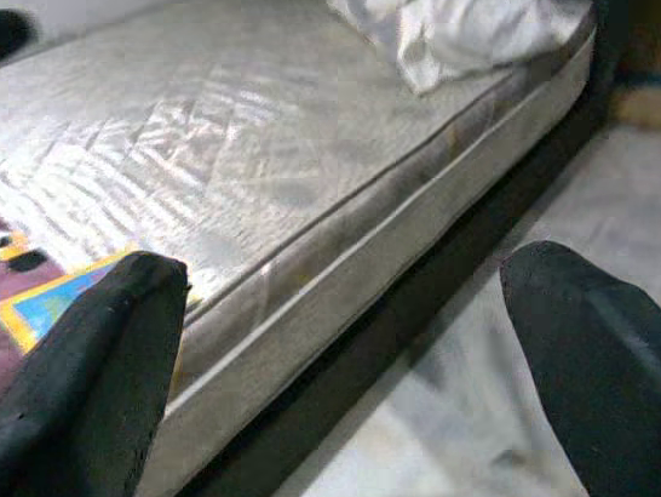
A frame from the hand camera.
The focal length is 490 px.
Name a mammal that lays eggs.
The platypus is a mammal that lays eggs.
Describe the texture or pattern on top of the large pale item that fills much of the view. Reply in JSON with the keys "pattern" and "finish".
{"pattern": "quilted lines", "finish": "shiny"}
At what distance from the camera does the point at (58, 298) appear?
22.9 inches
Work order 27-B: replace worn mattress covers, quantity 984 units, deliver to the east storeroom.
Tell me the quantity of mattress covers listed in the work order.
The work order lists 984 units.
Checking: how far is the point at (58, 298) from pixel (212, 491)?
12.5 inches
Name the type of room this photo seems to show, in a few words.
Most likely a bedroom
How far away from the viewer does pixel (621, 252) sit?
39.9 inches
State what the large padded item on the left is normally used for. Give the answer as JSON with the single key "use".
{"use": "sleeping or lying on"}
